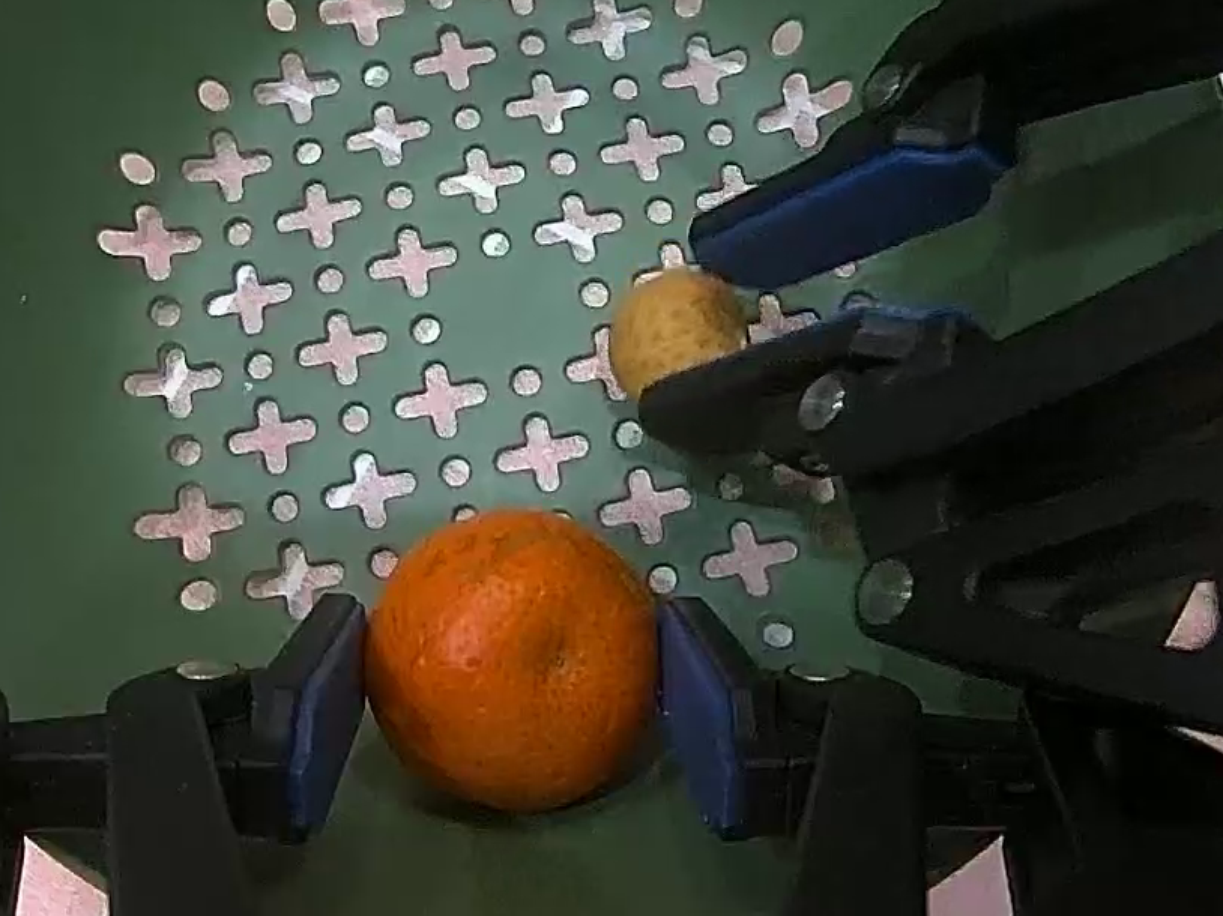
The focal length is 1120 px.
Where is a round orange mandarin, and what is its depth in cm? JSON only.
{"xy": [510, 658], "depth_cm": 12.4}
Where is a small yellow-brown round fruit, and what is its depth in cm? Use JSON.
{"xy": [669, 328], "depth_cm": 16.3}
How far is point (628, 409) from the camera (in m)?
0.18
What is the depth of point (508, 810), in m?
0.13
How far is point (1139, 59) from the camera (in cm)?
11.2
